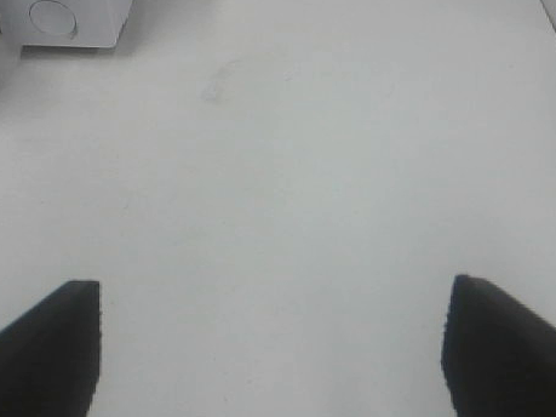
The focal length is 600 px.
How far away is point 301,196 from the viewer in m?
0.439

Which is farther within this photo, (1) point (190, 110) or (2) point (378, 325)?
(1) point (190, 110)

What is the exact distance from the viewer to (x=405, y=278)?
1.322 feet

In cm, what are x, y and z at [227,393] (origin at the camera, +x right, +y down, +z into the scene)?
(-2.9, 10.5, 35.6)

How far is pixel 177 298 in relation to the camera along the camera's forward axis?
1.276 ft

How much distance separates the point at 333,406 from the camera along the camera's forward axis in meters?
0.353

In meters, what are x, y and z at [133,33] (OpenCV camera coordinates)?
(-0.131, -0.160, 0.541)

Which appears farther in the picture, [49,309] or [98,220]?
[98,220]

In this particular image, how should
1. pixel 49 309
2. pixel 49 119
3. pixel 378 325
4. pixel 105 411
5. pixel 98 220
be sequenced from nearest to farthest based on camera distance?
pixel 49 309
pixel 105 411
pixel 378 325
pixel 98 220
pixel 49 119

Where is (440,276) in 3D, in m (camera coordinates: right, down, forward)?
(0.107, 0.045, 0.404)

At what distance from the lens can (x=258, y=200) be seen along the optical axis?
43.6cm

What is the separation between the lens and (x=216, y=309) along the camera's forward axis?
38.5 cm

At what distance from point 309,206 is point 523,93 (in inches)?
8.82

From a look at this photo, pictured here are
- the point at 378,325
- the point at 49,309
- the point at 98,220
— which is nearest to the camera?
the point at 49,309

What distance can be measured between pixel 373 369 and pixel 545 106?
282mm

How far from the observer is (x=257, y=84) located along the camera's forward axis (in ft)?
1.664

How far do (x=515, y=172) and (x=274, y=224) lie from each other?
189 millimetres

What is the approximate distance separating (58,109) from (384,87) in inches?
10.63

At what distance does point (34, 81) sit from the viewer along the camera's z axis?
50.1cm

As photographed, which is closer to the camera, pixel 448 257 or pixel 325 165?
pixel 448 257

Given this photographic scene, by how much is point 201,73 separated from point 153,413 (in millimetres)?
283

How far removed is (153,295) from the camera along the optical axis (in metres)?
0.390

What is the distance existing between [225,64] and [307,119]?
0.308 feet
